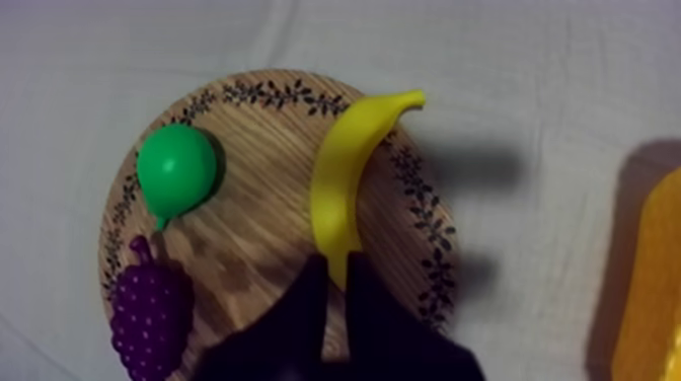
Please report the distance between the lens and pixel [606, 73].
0.272 meters
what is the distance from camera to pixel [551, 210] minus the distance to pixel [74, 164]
-0.070 meters
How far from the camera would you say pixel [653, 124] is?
0.260 meters
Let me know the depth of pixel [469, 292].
0.265 meters
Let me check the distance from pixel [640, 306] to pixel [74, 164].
0.512 meters
